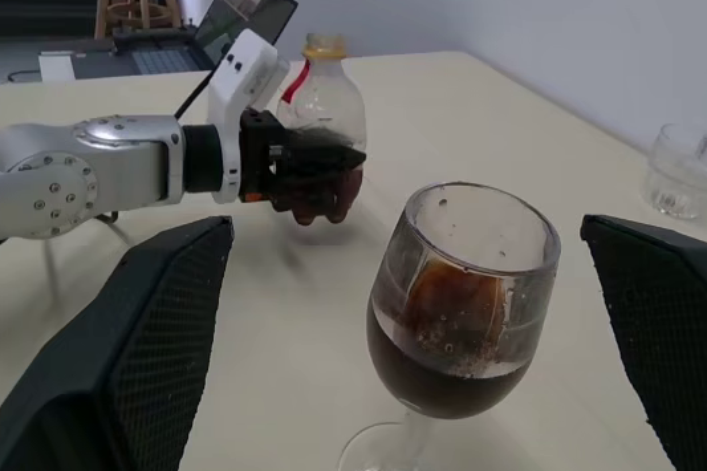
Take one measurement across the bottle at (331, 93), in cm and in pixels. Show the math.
Actual size ≈ 6.5 cm
Opposite edges: (319, 135), (346, 47)
Size in pixels = √((346 − 319)² + (135 − 47)²) = 92 px
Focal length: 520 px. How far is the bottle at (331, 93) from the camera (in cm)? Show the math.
Depth = focal length × actual size ÷ size in pixels = 520 × 6.5 ÷ 92 = 36.7 cm
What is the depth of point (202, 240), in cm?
8.5
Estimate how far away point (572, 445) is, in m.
0.31
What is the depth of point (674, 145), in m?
0.56
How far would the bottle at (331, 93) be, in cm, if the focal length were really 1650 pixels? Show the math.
Depth = focal length × actual size ÷ size in pixels = 1650 × 6.5 ÷ 92 = 116.6 cm
